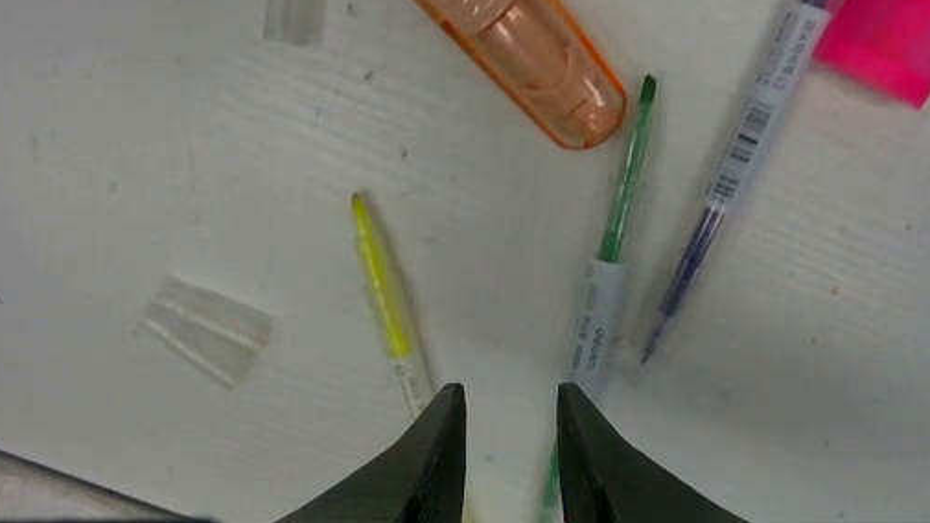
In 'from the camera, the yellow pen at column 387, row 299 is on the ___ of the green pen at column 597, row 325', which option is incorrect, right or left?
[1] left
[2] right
[2]

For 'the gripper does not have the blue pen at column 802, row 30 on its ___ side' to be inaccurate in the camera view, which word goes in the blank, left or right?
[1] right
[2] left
[1]

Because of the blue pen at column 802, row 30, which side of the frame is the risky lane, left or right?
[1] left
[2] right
[2]

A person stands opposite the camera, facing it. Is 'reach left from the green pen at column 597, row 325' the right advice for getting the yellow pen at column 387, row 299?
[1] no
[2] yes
[1]

